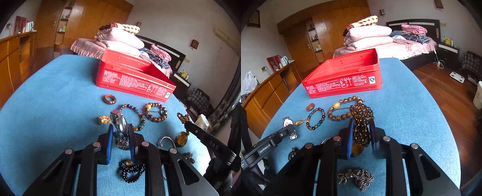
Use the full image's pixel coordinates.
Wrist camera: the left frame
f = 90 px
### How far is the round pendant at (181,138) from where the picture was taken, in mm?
around 152mm

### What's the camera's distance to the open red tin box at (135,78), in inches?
around 9.0in

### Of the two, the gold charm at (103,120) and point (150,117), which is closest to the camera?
the gold charm at (103,120)

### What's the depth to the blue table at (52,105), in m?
around 0.140m

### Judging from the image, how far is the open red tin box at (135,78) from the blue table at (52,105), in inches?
around 7.8in

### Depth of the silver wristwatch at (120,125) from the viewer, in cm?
around 10.6cm

